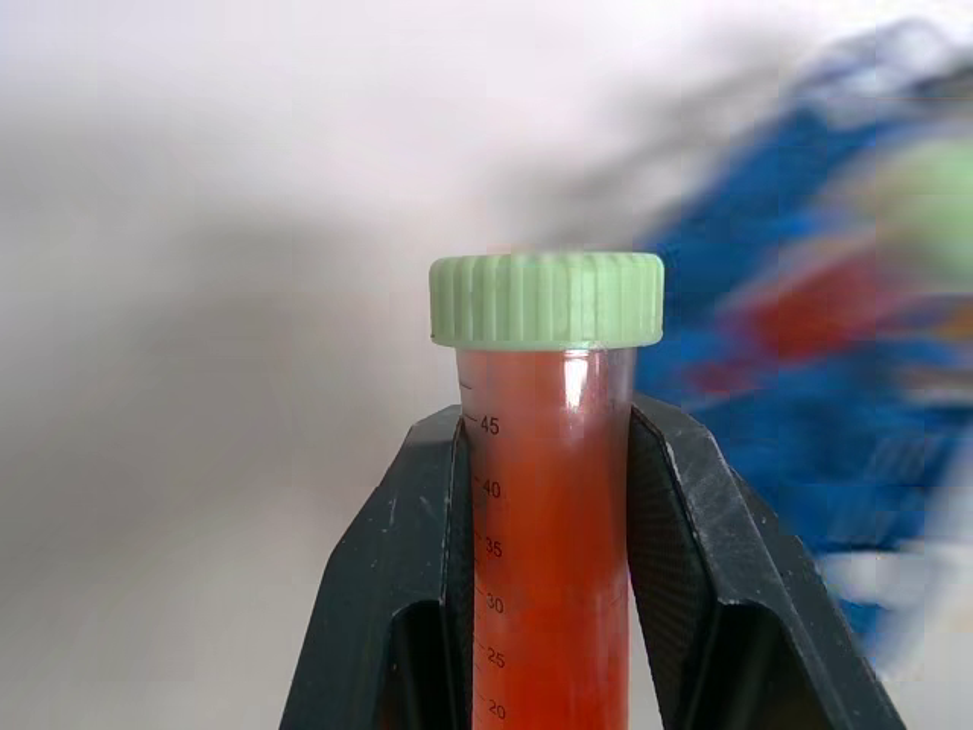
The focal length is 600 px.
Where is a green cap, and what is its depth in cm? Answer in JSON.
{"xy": [514, 300], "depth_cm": 7.5}
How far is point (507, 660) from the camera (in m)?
0.087
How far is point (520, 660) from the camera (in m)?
0.086
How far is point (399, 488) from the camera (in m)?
0.072
